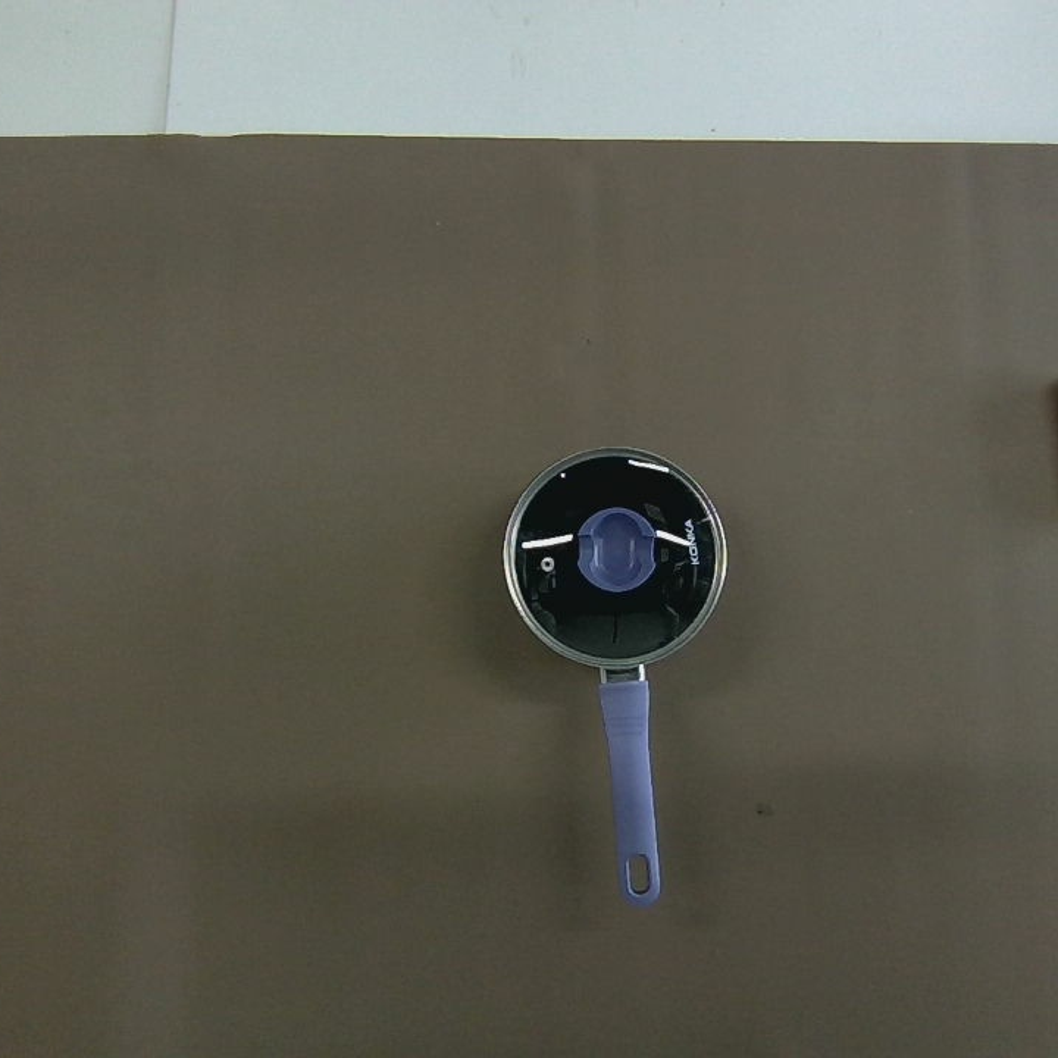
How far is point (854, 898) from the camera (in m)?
0.846
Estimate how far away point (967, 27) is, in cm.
96.0
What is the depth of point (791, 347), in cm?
90.2
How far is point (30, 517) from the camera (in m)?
0.873
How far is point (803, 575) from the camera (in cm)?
88.3
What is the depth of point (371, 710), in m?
0.857
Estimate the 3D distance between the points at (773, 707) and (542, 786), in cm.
20.8
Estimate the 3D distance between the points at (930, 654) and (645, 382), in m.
0.343
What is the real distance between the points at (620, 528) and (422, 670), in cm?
23.1
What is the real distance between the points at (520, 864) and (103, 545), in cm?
44.9
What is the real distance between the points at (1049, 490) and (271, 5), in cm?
84.7
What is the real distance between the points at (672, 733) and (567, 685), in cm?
9.8
